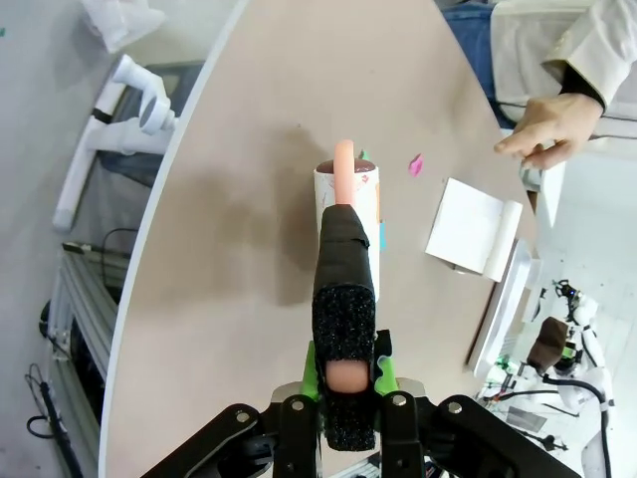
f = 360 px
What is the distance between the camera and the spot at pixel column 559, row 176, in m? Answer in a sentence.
In camera coordinates, the spot at pixel column 559, row 176 has a depth of 1.433 m.
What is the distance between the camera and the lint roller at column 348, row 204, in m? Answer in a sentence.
In camera coordinates, the lint roller at column 348, row 204 has a depth of 0.159 m.
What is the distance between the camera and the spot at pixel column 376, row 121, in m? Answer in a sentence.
In camera coordinates, the spot at pixel column 376, row 121 has a depth of 0.308 m.
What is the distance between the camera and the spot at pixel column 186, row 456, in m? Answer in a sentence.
In camera coordinates, the spot at pixel column 186, row 456 has a depth of 0.075 m.
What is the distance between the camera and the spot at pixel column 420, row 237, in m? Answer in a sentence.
In camera coordinates, the spot at pixel column 420, row 237 has a depth of 0.423 m.
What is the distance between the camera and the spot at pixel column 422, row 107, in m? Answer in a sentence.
In camera coordinates, the spot at pixel column 422, row 107 has a depth of 0.357 m.
